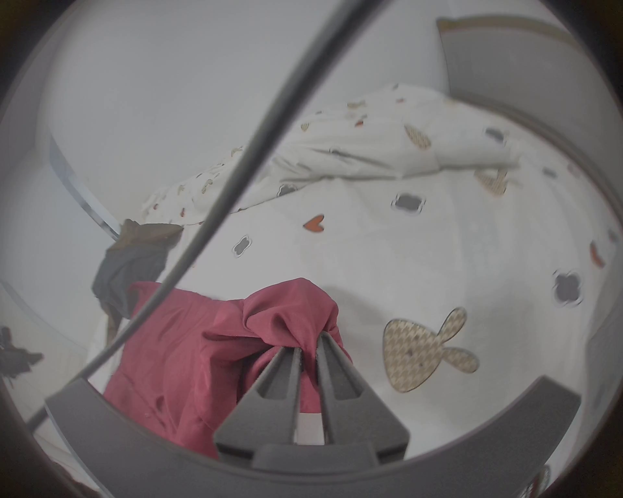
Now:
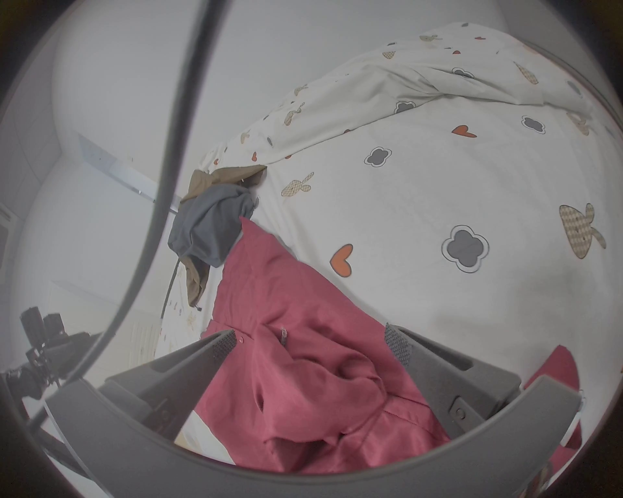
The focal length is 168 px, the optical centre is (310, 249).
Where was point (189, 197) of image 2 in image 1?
[114, 248]
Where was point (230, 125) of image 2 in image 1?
[175, 172]
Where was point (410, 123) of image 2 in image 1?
[281, 210]
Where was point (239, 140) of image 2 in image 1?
[177, 191]
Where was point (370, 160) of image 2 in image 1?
[236, 248]
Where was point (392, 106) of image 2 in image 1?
[276, 189]
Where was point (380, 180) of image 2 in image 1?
[230, 273]
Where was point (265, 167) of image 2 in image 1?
[182, 229]
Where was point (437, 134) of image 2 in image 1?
[292, 226]
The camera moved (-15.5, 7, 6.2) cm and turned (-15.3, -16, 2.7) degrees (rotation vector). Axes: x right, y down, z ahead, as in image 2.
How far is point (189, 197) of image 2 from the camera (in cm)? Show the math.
Same point in image 1: (114, 248)
Lens distortion: too large to triangulate
Depth ≈ 43.0 cm
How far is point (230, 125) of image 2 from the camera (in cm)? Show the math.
Same point in image 1: (175, 172)
Lens distortion: too large to triangulate
Depth ≈ 83.8 cm
